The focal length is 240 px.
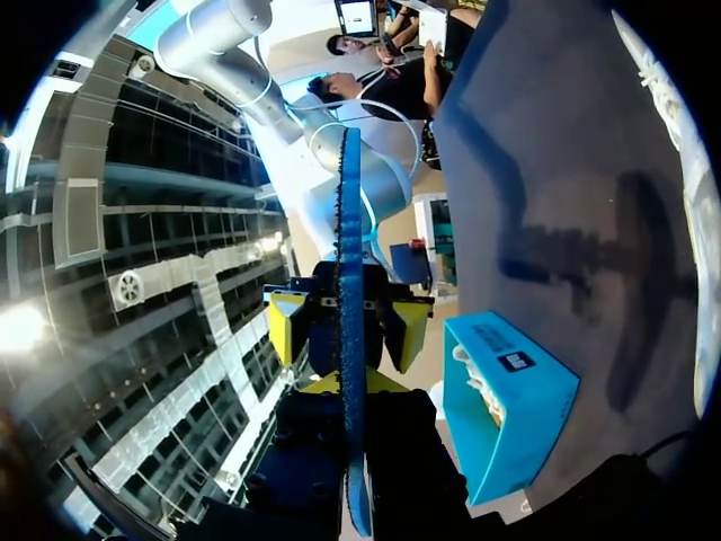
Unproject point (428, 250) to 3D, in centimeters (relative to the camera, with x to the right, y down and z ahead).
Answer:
(50.1, -18.1, 163.2)

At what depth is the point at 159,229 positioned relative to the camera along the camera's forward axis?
379.7 centimetres

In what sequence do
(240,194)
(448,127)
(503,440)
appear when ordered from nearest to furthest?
(503,440), (448,127), (240,194)

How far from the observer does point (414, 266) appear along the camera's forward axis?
5.412 feet

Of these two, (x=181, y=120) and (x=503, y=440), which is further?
(x=181, y=120)

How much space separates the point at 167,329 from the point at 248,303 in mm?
2744

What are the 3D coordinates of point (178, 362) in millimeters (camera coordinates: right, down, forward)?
(-3844, 1843, 3796)

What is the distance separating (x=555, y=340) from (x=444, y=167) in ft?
2.301

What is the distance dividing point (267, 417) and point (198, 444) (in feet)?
8.348

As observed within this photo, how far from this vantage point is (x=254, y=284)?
21.838 ft

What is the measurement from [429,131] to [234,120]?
694.2cm

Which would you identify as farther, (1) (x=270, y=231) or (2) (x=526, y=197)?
(1) (x=270, y=231)

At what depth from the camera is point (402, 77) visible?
2.938ft

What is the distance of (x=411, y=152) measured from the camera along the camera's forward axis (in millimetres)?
1875

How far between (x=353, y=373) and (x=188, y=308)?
19.099ft

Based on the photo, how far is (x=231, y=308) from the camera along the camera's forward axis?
564.4 centimetres

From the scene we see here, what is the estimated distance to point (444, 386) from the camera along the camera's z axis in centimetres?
60.5

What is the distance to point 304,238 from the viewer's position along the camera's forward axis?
2.278 meters

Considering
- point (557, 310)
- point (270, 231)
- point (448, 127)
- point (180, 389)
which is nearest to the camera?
point (557, 310)

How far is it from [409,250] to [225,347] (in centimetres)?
530.2

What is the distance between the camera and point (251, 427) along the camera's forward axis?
5.023 m

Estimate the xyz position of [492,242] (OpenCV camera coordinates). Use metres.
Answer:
(0.327, -0.081, 0.508)

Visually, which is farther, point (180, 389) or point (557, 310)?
point (180, 389)
